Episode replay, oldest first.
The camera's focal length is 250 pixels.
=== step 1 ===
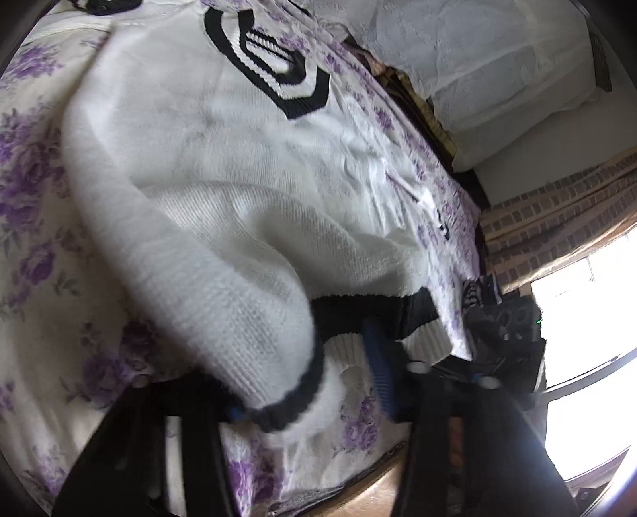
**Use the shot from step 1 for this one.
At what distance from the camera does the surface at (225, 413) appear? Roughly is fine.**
7 cm

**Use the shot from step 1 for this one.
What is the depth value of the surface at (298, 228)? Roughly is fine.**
13 cm

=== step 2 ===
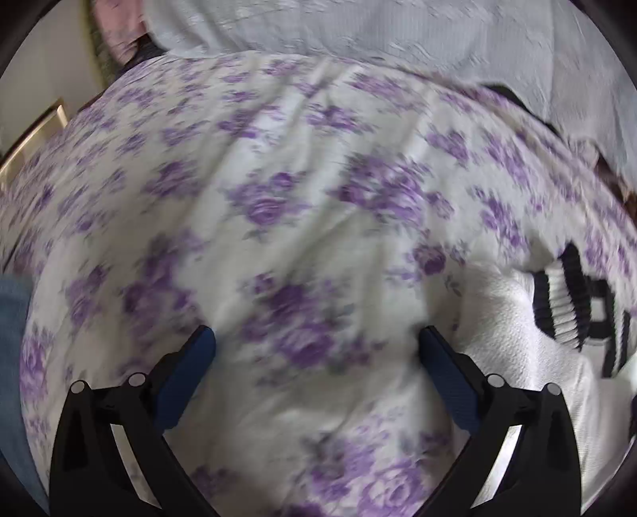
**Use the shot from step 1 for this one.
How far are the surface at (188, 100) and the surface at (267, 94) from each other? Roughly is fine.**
9 cm

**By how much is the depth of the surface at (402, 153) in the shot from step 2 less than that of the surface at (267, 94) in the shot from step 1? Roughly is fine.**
3 cm

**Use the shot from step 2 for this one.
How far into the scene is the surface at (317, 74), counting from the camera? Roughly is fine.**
23 cm

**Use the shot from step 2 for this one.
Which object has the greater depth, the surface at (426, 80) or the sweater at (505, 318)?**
the surface at (426, 80)

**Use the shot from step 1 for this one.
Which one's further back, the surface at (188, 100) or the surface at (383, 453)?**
the surface at (383, 453)

